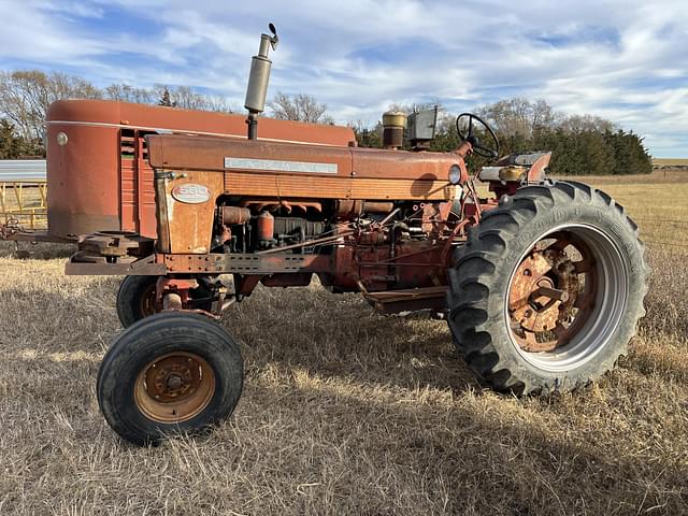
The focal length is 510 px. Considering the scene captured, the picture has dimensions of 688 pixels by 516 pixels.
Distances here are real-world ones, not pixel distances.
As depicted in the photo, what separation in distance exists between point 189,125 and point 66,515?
5036 mm

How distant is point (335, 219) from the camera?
361 cm

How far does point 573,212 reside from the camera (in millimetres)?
3094

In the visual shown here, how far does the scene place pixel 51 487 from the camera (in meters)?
2.24

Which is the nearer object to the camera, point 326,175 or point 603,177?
point 326,175

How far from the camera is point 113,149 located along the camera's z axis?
19.7ft

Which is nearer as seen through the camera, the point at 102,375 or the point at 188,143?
the point at 102,375

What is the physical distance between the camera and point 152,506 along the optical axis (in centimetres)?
215

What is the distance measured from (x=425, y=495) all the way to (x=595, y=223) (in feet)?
6.47

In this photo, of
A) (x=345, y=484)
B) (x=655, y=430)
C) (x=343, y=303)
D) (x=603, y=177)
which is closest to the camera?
(x=345, y=484)

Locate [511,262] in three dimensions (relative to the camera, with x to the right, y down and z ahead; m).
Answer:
(0.96, 0.03, 2.95)

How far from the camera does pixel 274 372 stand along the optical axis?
3.45 m

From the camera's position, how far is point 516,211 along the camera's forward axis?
3027 millimetres

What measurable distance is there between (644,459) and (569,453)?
33 cm

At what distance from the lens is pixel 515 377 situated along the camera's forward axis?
300 cm

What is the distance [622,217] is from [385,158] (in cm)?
156

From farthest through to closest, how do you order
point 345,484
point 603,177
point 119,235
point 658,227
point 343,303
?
1. point 603,177
2. point 658,227
3. point 343,303
4. point 119,235
5. point 345,484

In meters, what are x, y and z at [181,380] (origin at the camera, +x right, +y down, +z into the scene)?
(-0.85, 0.64, 2.68)

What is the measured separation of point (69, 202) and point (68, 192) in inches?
4.5

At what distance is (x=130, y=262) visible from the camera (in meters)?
3.05

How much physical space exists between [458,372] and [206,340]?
176 cm

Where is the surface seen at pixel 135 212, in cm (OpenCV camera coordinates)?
(-248, -55, 614)

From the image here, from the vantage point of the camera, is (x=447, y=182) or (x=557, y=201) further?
(x=447, y=182)
